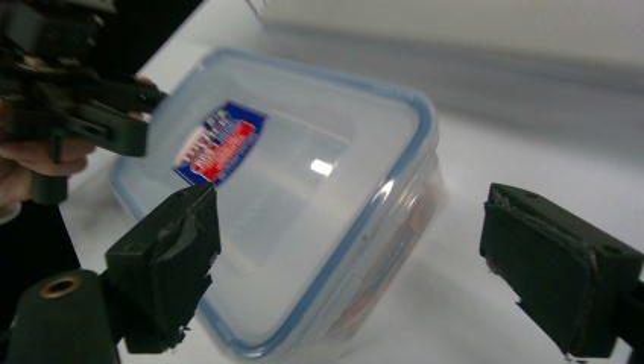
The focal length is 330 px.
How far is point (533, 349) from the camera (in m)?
0.134
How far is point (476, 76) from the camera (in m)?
0.208
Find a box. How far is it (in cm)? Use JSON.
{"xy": [309, 140], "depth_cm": 14.7}
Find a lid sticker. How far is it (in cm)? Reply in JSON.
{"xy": [220, 143], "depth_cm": 17.4}
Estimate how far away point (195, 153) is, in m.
0.181
